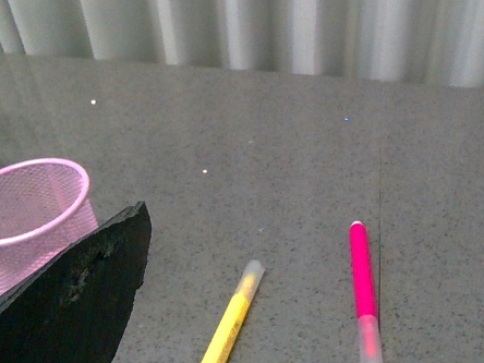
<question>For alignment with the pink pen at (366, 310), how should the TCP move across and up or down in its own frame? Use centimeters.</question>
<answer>4.9 cm right, 21.1 cm down.</answer>
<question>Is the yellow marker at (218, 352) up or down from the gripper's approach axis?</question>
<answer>Down.</answer>
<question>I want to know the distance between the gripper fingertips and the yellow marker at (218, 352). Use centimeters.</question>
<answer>Around 24.0 cm.</answer>
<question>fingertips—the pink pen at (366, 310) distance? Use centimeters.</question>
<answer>Around 25.7 cm.</answer>
